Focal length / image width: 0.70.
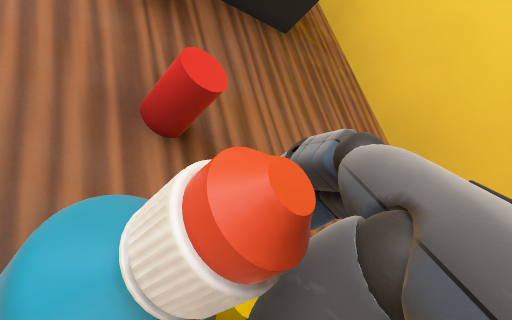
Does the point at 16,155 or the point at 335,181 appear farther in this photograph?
the point at 16,155

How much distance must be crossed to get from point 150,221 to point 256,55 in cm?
34.9

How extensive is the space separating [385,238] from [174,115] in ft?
0.591

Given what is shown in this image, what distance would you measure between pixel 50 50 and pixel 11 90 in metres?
0.041

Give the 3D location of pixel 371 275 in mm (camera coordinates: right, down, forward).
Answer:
(21, 21, 68)

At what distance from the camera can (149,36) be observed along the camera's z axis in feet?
0.936

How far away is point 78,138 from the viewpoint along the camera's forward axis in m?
0.200

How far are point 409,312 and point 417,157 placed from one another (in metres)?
0.043

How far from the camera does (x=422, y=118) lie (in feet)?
2.594

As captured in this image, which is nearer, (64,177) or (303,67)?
(64,177)

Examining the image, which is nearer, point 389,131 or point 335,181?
point 335,181

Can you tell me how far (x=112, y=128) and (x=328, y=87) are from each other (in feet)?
1.065

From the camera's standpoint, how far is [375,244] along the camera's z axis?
0.069 m

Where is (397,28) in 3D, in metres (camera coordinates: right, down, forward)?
(0.333, -0.310, 0.857)

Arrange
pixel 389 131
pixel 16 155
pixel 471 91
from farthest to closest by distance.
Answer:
pixel 389 131 → pixel 471 91 → pixel 16 155

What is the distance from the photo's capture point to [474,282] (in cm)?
5.1

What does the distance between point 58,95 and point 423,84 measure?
0.772m

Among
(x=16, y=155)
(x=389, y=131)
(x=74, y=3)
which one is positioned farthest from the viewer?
(x=389, y=131)

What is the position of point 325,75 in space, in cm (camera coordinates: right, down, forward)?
(9.4, -11.4, 49.1)

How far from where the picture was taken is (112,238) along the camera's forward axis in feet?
0.249

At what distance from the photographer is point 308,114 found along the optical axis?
0.399 m

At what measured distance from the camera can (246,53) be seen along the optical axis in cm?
37.6

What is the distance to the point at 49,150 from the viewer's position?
0.609 feet
